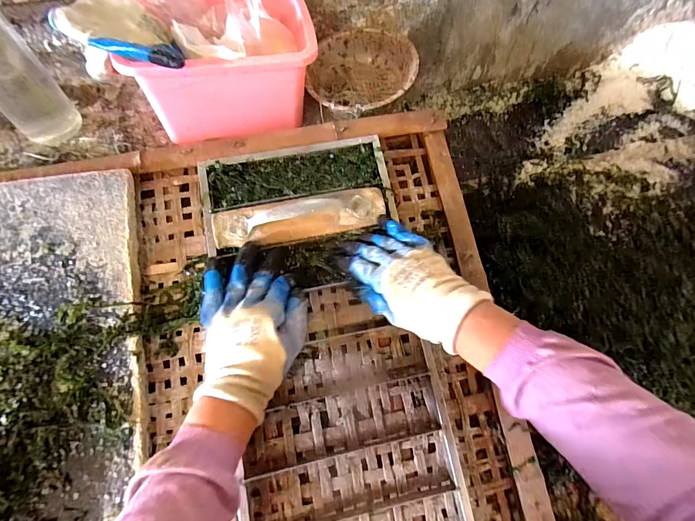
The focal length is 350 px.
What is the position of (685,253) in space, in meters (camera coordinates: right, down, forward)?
(0.632, -0.014, 0.655)

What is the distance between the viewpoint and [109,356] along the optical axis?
40.6cm

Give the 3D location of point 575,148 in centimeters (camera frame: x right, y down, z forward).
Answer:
(51.8, -25.4, 79.5)

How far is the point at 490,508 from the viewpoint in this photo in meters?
0.42

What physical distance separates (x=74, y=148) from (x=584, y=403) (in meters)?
0.75

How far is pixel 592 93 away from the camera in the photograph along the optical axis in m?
0.87

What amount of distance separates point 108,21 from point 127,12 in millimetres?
27

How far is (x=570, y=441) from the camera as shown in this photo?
26.8 cm

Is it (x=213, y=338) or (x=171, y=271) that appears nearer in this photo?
(x=213, y=338)

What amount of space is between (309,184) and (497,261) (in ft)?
1.09

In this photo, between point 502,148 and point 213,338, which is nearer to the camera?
point 213,338

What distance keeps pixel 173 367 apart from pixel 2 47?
1.524 feet

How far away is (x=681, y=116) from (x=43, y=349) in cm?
132.1

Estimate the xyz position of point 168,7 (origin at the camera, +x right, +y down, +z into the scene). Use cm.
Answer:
(-25.2, -35.6, 49.5)

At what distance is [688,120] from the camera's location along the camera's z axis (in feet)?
2.78

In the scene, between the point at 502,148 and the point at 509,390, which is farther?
the point at 502,148

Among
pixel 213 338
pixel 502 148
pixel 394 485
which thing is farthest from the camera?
pixel 502 148

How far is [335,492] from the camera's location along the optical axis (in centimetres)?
39.9

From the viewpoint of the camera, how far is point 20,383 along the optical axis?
381mm

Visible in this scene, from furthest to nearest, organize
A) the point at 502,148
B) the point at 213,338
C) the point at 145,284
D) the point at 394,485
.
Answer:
1. the point at 502,148
2. the point at 145,284
3. the point at 394,485
4. the point at 213,338

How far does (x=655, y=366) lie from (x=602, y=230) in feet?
1.07

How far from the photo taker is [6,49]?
1.492 feet

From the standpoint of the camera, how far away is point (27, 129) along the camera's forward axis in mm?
561
